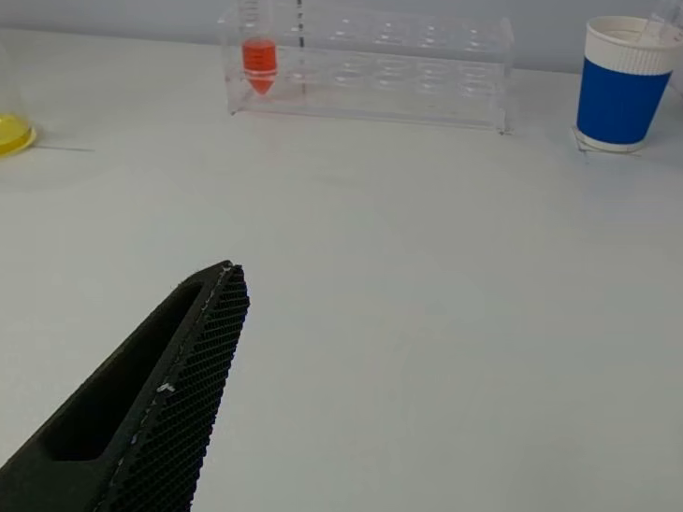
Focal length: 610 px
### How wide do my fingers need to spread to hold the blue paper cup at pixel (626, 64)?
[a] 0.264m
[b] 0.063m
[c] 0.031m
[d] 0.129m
b

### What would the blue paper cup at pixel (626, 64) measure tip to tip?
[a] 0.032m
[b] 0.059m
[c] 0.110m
c

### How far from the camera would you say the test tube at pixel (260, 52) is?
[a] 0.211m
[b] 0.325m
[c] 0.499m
c

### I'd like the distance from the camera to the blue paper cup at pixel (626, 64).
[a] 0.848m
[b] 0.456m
b

